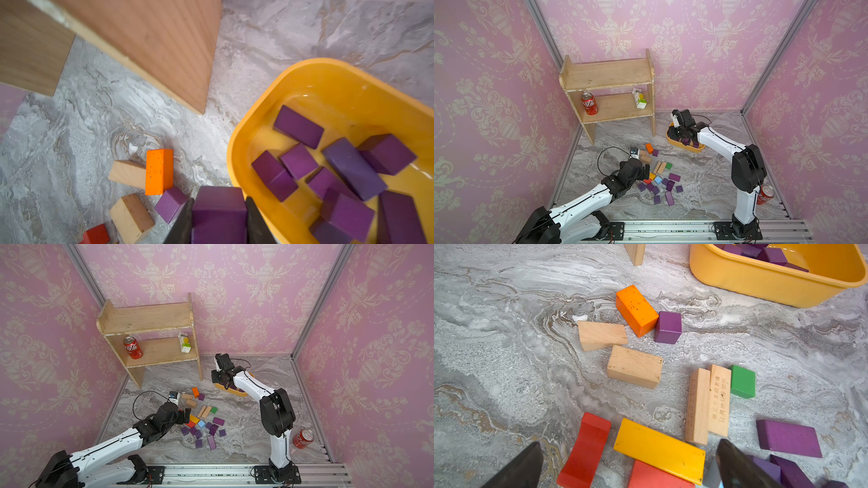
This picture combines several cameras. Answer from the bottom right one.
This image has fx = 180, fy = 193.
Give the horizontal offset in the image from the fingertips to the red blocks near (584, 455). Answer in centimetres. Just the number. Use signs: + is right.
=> -4.4
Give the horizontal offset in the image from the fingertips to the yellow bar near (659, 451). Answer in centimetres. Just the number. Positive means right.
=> 2.9
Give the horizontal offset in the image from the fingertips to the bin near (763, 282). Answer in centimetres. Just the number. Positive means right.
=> 19.4
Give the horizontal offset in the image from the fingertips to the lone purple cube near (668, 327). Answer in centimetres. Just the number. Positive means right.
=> 4.7
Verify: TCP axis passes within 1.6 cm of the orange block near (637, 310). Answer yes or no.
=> no
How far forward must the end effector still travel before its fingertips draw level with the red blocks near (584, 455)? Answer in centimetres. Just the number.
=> 4.8
